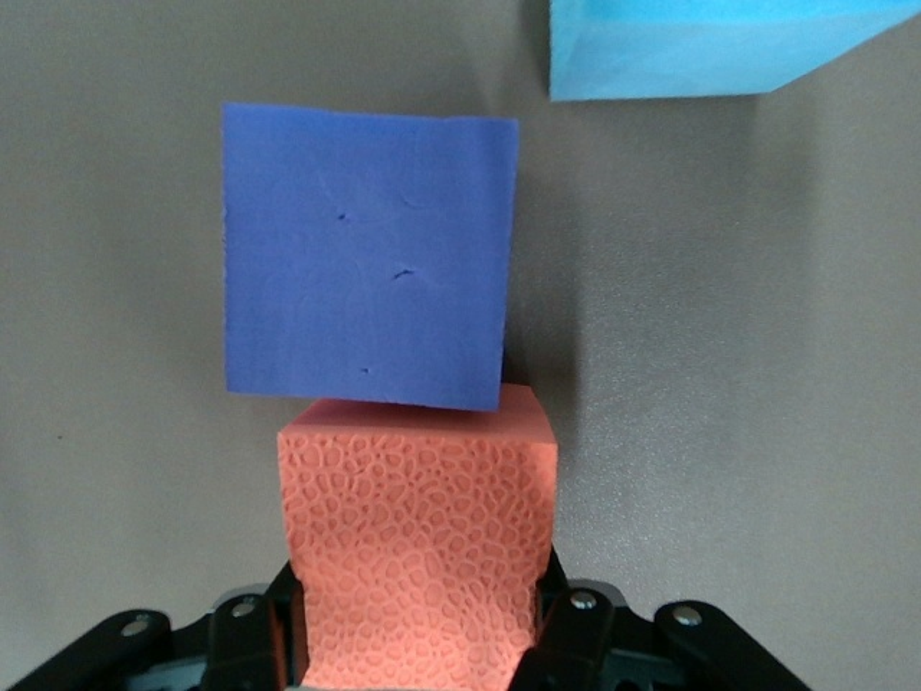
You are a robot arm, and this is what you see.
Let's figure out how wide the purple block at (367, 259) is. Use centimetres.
5.9 centimetres.
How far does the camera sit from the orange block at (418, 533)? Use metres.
0.120 metres.
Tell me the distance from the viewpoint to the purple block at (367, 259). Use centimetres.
11.3 centimetres.
